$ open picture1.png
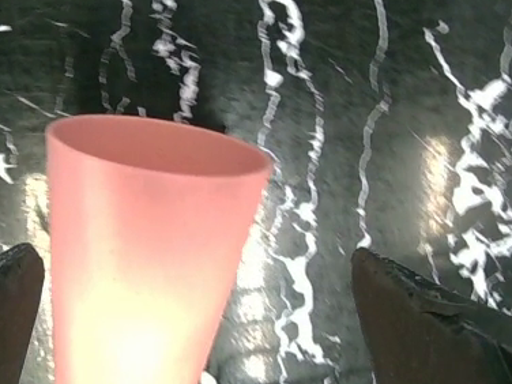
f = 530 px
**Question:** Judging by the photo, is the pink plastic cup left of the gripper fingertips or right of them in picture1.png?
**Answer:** Left.

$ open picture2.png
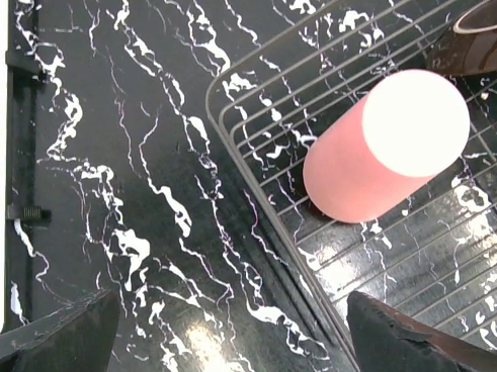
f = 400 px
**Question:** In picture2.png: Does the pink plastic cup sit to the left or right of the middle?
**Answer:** Right.

